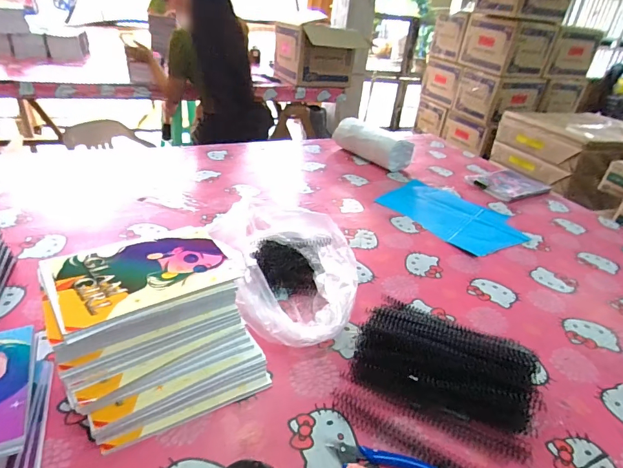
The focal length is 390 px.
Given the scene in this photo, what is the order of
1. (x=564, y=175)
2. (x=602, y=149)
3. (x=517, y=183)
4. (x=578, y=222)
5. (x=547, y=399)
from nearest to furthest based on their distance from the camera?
1. (x=547, y=399)
2. (x=578, y=222)
3. (x=517, y=183)
4. (x=564, y=175)
5. (x=602, y=149)

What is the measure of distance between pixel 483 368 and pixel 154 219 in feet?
2.183

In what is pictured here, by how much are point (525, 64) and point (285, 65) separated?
1.376m

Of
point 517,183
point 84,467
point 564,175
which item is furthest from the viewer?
point 564,175

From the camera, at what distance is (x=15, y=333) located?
0.445m

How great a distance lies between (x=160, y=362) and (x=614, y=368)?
0.641 meters

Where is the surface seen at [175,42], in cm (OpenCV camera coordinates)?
(-55.9, -78.4, 161.0)

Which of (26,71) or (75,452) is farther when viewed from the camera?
(26,71)

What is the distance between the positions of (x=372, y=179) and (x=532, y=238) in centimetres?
43.5

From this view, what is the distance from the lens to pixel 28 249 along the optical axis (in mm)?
687

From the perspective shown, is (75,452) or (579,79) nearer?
(75,452)

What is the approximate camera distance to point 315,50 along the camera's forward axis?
2014 mm

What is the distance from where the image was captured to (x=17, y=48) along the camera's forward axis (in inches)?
82.94

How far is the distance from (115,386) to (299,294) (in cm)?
30.4

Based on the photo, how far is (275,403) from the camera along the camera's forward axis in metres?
0.484

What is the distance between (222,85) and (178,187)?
2.796 ft

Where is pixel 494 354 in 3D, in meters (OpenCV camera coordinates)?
(0.241, 0.159, 0.516)

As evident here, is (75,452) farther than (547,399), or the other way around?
(547,399)

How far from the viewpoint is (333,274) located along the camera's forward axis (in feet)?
2.027

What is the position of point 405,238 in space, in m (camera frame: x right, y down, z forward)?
(0.204, 0.009, 0.850)

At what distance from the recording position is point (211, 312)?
479 mm

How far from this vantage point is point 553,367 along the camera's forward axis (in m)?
0.582

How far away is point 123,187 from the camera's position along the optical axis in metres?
0.934
